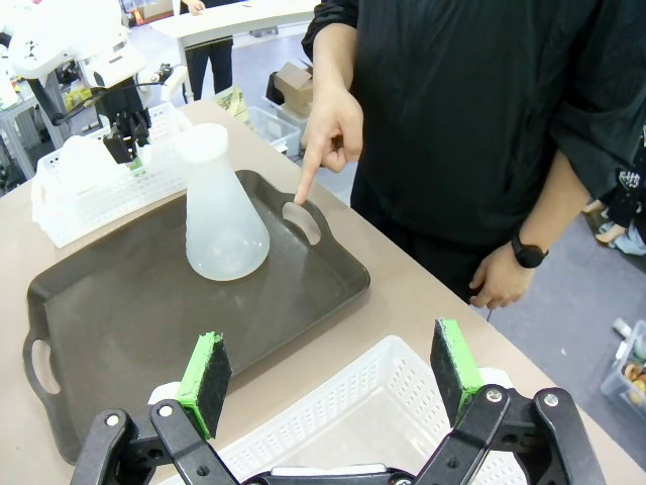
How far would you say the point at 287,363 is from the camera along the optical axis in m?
0.362

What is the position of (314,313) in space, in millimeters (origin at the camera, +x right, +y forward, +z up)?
(-11, 398, -68)

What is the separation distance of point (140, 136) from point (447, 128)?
442 millimetres

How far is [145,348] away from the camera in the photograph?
36.4 cm

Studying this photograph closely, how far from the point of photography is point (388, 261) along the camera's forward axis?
17.83 inches

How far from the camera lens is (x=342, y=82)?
425 millimetres

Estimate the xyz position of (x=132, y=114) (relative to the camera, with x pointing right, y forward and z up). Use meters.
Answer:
(-0.288, 0.473, 0.206)

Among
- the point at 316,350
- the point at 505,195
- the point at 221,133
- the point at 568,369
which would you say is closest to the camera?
the point at 221,133

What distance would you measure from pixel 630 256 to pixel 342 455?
6.813 ft

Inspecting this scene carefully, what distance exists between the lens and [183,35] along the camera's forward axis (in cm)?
129.8

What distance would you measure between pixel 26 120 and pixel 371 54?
8.923 ft

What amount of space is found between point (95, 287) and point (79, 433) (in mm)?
200

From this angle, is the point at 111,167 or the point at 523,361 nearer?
the point at 523,361

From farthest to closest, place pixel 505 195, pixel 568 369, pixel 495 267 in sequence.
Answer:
pixel 568 369
pixel 495 267
pixel 505 195

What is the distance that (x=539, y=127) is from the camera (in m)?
0.358

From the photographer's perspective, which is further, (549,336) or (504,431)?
(549,336)

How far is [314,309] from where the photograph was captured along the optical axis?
0.402 m

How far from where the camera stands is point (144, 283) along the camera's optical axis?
1.393 ft

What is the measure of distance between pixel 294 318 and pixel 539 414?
32.8 cm

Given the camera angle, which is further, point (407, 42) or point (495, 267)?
point (495, 267)

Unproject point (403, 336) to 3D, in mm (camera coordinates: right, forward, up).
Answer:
(85, 382, -92)

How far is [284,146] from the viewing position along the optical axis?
6.698ft

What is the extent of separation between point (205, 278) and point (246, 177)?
175 millimetres
